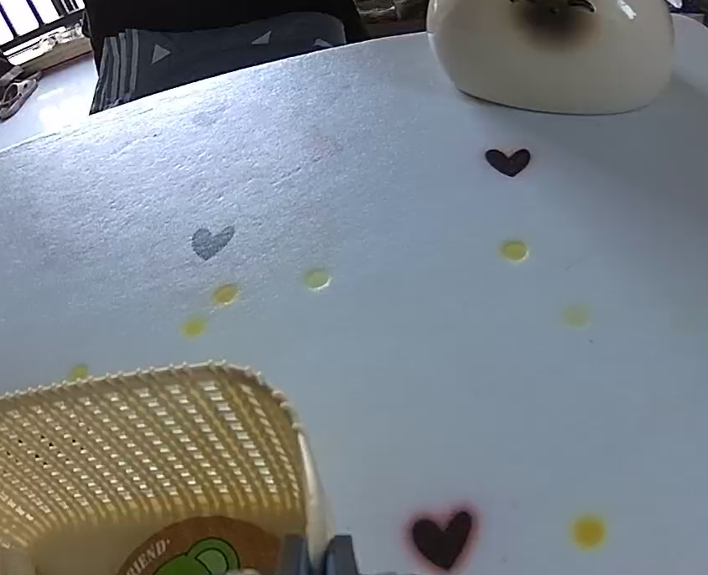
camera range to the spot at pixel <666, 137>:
37.0 cm
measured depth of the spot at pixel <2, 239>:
44.1 cm
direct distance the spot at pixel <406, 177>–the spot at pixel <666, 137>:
17.7 cm
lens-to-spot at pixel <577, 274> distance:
31.1 cm
